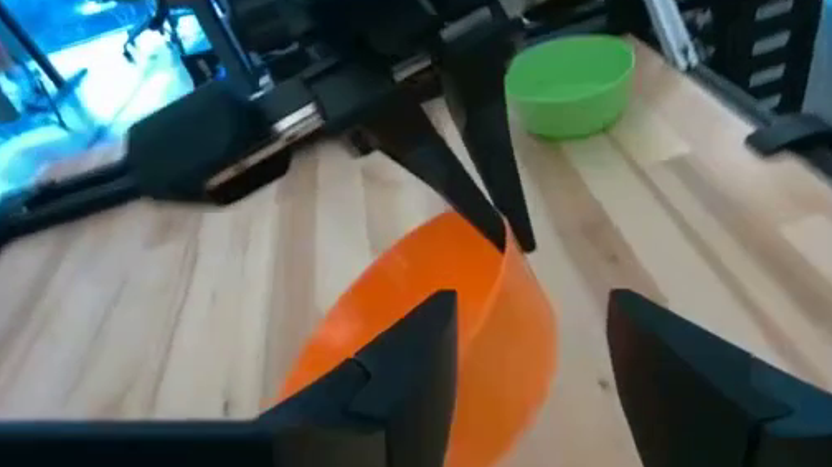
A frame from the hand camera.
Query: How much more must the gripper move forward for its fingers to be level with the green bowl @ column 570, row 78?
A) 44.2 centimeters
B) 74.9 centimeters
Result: A
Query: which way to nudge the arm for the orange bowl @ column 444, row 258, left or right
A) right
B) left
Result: B
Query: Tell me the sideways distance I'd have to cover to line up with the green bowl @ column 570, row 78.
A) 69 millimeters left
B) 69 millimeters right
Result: B
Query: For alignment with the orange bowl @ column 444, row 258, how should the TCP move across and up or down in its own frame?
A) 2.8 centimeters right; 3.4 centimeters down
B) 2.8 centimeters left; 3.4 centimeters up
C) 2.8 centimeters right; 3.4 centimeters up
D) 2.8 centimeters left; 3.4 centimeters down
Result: D
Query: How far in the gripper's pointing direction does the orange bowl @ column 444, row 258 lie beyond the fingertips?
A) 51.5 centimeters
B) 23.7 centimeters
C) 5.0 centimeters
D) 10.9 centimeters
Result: D
